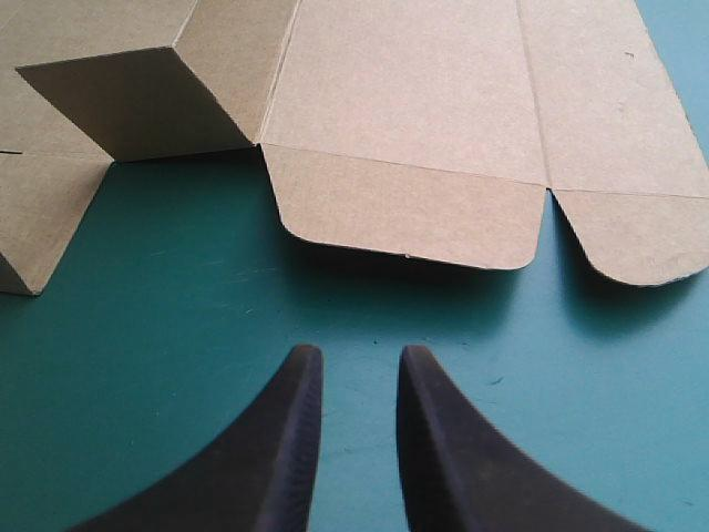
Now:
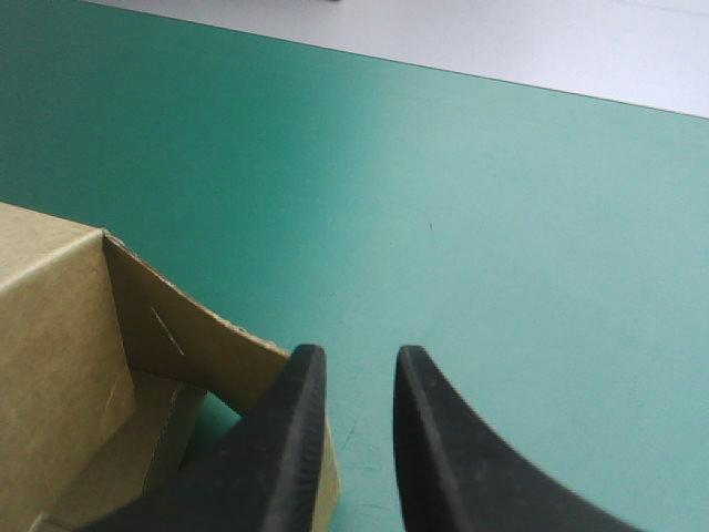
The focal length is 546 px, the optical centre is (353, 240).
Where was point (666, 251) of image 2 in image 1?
out of view
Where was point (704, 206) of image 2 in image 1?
out of view
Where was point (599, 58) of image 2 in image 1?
out of view
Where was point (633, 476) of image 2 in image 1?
out of view
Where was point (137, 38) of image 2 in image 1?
out of view
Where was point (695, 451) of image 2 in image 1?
out of view
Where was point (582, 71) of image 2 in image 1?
out of view
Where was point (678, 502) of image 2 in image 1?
out of view
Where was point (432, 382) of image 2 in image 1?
on the gripper
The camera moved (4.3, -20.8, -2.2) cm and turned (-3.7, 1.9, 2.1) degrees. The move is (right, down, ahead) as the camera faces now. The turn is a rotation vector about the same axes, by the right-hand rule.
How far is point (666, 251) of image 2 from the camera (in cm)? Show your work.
Match in image 1: out of view, so can't triangulate
Estimated depth ~ 46.5 cm
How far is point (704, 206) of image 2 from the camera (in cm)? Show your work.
Match in image 1: out of view, so can't triangulate
Estimated depth ~ 49.3 cm
